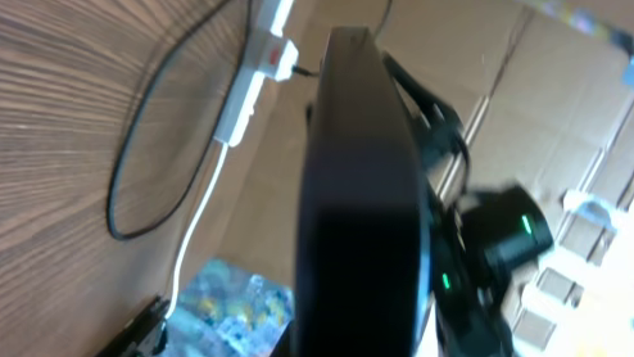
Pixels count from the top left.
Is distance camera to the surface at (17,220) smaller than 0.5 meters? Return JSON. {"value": true}
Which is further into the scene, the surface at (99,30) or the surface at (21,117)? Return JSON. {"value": "surface at (99,30)"}
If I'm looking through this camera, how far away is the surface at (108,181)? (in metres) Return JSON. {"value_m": 0.300}
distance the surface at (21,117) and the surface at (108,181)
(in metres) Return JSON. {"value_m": 0.114}
